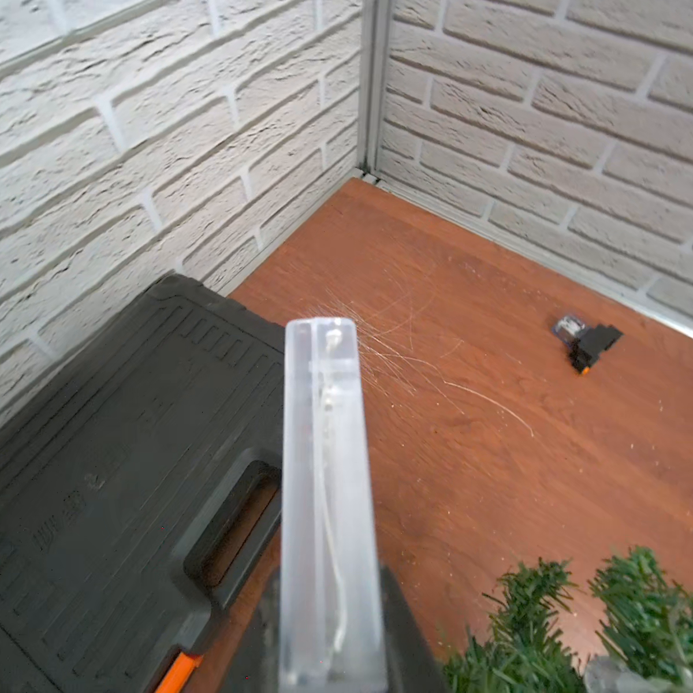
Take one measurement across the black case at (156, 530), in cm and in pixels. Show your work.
Actual size ≈ 27.9 cm
Edges: (33, 400), (229, 606)
Size in the image = √((229 - 33)² + (606 - 400)²) = 284 px
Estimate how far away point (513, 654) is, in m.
0.19
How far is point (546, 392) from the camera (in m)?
0.49
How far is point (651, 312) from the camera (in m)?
0.61
